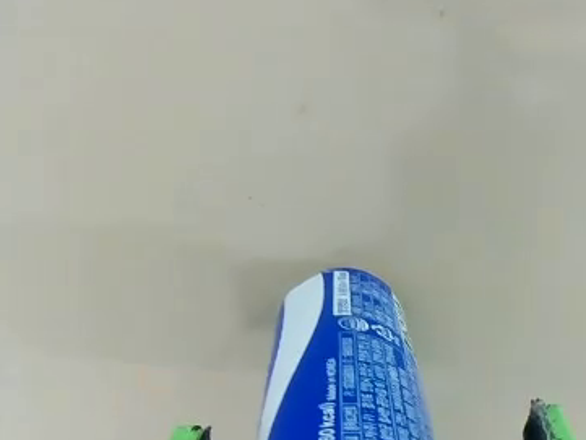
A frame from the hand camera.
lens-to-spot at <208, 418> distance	26.0cm
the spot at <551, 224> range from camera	21.9cm
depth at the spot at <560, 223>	21.9cm
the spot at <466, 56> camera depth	20.4cm
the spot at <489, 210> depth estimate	22.0cm
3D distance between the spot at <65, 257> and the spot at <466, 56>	18.2cm
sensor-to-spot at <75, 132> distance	22.5cm
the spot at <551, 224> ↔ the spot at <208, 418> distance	17.5cm
